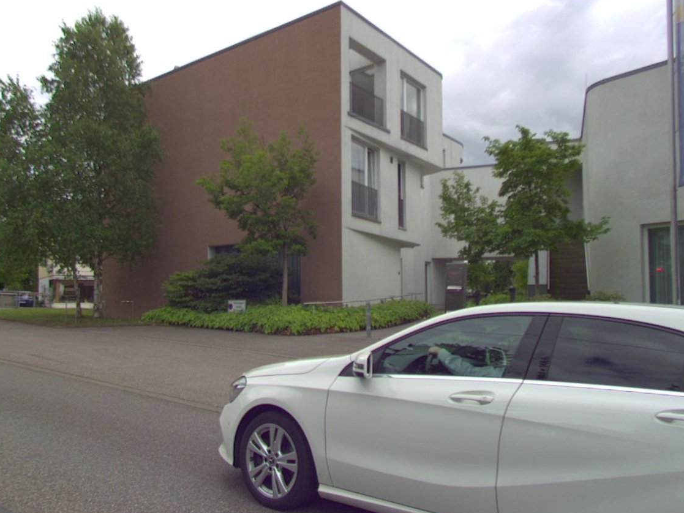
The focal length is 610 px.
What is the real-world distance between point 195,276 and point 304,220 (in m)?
4.03

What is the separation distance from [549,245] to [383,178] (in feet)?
23.3

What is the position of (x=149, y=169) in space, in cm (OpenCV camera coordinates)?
(-689, -304, 2138)

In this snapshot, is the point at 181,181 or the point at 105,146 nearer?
the point at 105,146

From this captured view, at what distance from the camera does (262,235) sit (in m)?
17.3

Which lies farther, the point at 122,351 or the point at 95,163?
the point at 95,163

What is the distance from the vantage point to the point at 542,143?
17049 millimetres

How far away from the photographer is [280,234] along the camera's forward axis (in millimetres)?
17612

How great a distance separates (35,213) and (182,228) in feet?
20.5

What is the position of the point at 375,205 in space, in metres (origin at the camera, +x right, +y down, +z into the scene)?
(1.14, -1.76, 21.68)

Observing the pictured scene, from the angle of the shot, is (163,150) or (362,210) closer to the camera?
(362,210)

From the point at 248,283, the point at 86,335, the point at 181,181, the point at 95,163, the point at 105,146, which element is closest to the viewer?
the point at 86,335

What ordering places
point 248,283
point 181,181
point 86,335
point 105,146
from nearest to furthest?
point 86,335 → point 248,283 → point 105,146 → point 181,181

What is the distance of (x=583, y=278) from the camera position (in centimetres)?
2170

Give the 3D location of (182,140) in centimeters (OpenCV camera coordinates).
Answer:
(-646, -456, 2420)

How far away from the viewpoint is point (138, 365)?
37.7ft

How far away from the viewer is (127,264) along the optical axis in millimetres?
21721

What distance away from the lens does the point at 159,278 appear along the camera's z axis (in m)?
24.6

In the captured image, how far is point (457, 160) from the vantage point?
121ft

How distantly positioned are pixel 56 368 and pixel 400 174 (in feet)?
52.7

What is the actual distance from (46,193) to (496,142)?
603 inches

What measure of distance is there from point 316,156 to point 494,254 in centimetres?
642

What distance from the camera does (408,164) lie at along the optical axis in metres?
24.3
